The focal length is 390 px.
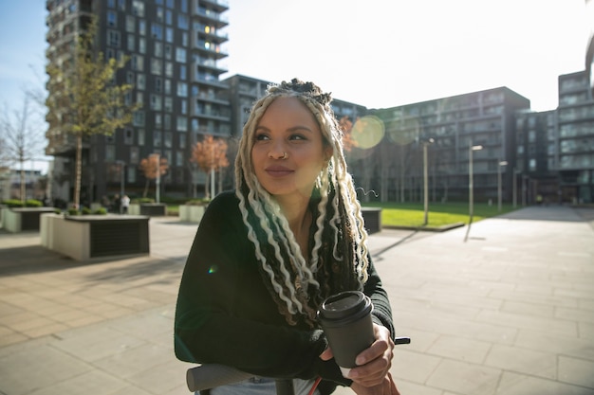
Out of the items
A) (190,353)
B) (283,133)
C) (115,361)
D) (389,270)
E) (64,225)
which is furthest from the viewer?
(64,225)

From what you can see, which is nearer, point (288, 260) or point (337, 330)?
point (337, 330)

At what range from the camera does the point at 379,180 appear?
78250mm

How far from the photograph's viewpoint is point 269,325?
1.14m

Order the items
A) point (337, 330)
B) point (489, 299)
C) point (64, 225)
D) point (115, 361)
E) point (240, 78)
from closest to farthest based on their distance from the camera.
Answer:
point (337, 330), point (115, 361), point (489, 299), point (64, 225), point (240, 78)

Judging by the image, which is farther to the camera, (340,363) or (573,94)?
(573,94)

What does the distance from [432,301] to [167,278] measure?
16.0ft

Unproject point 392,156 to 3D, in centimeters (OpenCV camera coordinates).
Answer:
(1768, -756, 7144)

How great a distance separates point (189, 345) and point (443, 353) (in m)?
3.46

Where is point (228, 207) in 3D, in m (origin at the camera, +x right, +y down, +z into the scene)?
(-0.24, 0.04, 1.33)

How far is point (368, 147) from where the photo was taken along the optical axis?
7381cm

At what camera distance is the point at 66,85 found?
13945 mm

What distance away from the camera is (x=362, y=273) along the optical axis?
5.06ft

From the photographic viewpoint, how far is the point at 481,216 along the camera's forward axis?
29766 millimetres

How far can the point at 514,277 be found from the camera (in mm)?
7734

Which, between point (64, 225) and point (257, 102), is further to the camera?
point (64, 225)

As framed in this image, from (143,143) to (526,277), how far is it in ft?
199

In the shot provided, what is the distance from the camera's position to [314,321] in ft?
4.44

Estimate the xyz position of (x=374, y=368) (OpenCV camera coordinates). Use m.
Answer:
(0.20, 0.45, 1.00)

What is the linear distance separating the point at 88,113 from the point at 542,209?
165ft

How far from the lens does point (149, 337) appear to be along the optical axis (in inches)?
170

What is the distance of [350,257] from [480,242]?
13875 mm

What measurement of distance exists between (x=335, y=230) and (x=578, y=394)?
2959 millimetres
